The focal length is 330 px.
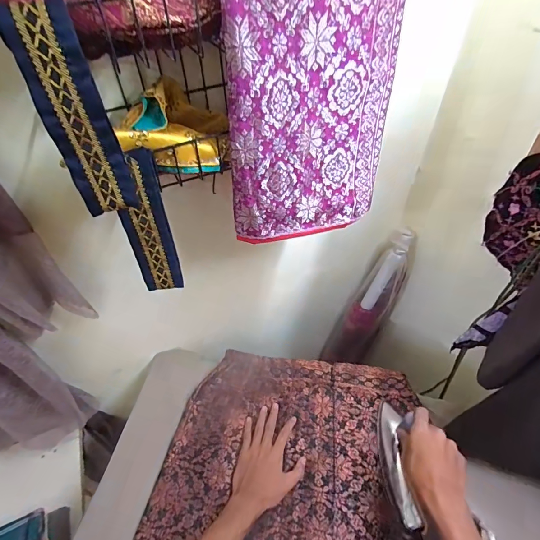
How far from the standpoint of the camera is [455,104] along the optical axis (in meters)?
0.63

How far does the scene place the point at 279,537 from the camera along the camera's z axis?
0.49 meters

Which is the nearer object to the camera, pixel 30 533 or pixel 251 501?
pixel 251 501

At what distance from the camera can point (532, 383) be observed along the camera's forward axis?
44.8 centimetres

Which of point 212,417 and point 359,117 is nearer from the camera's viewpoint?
point 359,117

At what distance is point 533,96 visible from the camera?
52.6cm

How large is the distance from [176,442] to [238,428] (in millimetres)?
116

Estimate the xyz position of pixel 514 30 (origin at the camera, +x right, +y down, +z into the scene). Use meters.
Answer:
(0.356, -0.350, 0.511)

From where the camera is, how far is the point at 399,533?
49.7 centimetres

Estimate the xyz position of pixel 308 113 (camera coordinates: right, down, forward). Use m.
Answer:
(0.043, -0.182, 0.387)

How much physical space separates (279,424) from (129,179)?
50.5 cm

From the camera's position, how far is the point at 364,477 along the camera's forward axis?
21.87 inches

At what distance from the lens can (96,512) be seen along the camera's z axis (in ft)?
1.65

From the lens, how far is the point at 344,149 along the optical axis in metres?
0.44

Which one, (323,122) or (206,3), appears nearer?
(206,3)

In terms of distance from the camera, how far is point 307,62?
0.35 m

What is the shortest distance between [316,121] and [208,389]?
535 millimetres

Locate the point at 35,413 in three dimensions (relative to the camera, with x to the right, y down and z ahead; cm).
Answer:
(-45.8, 28.0, 60.1)

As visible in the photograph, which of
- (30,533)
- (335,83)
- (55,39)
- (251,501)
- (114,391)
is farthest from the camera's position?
(114,391)

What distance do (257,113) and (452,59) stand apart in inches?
17.74

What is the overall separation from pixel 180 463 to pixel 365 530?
0.31 meters

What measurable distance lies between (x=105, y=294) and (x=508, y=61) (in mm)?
767

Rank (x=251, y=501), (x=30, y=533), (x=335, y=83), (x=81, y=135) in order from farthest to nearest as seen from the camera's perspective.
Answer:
(x=30, y=533) → (x=251, y=501) → (x=335, y=83) → (x=81, y=135)
